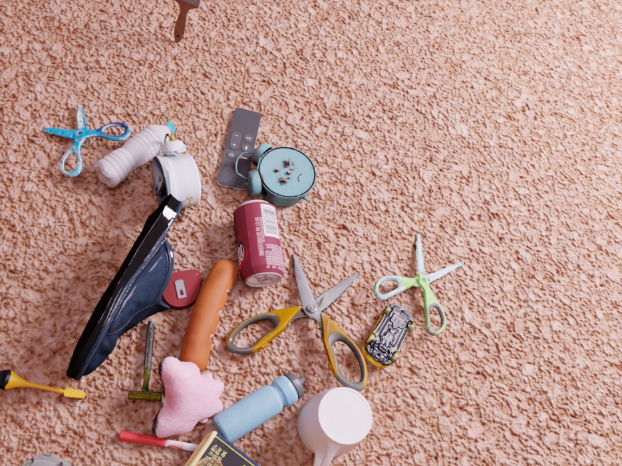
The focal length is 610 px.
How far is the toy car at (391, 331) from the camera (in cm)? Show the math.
Opposite edges: (405, 308), (372, 363)
Real span across the view: about 9.0 cm
Span in pixels = sqrt((405 - 372)^2 + (363 - 308)^2) = 64 px
Distance from the camera = focal length * real span / span in pixels = 610 * 9.0 / 64 = 85.8 cm
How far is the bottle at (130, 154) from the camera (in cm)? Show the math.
Opposite edges: (99, 179), (173, 125)
Real span across the view: about 13.7 cm
Span in pixels = sqrt((173 - 99)^2 + (179 - 125)^2) = 92 px
Distance from the camera = focal length * real span / span in pixels = 610 * 13.7 / 92 = 90.8 cm
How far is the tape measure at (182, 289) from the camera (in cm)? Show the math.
Opposite edges: (182, 270), (182, 308)
Real span across the view: about 5.3 cm
Span in pixels = 308 - 270 = 38 px
Distance from the camera = focal length * real span / span in pixels = 610 * 5.3 / 38 = 85.1 cm
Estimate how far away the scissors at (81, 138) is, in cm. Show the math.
Opposite edges: (61, 172), (125, 123)
Real span across the view: about 12.1 cm
Span in pixels = sqrt((125 - 61)^2 + (172 - 123)^2) = 81 px
Distance from the camera = focal length * real span / span in pixels = 610 * 12.1 / 81 = 91.1 cm
